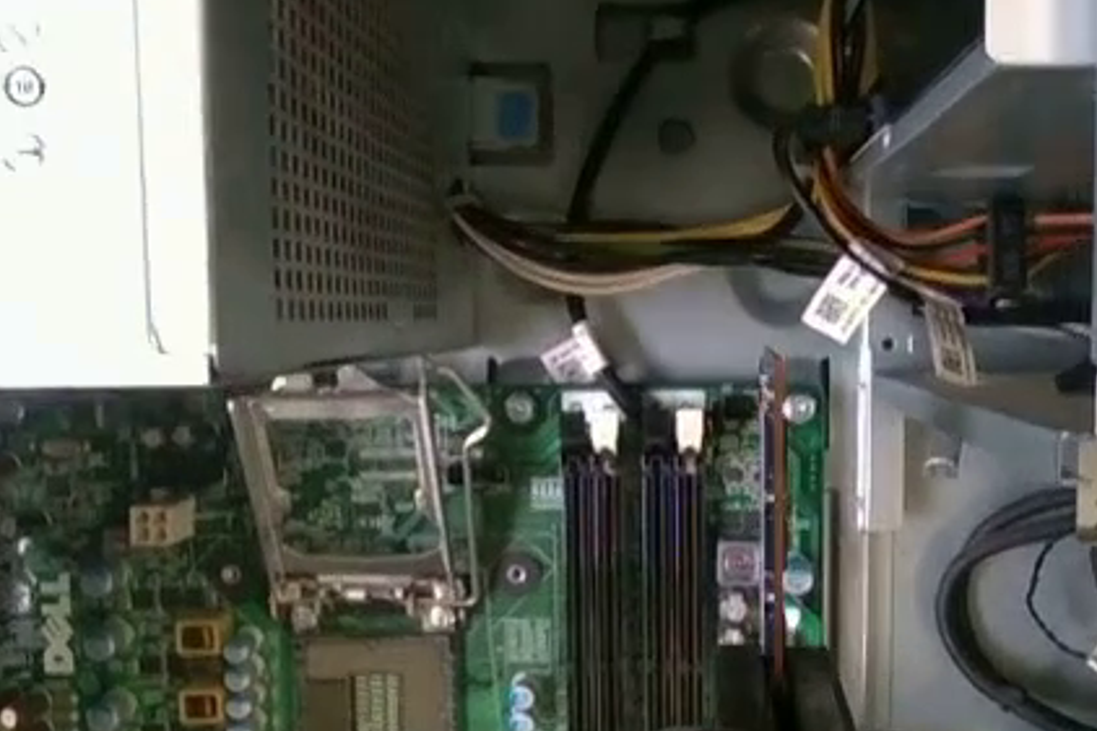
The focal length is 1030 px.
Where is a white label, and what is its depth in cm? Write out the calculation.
Pixel: (848, 292)
Edge pixels: (821, 332), (867, 269)
Size in pixels = √((867 − 821)² + (332 − 269)²) = 78 px
Physical size ≈ 1.8 cm
Distance from the camera = focal length × physical size ÷ size in pixels = 1030 × 1.8 ÷ 78 = 23.8 cm
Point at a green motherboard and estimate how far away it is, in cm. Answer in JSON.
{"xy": [172, 724], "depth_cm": 27.1}
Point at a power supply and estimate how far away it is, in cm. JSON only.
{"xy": [162, 118], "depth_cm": 12.0}
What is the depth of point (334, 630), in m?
0.269
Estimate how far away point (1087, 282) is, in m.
0.267
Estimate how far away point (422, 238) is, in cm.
22.2
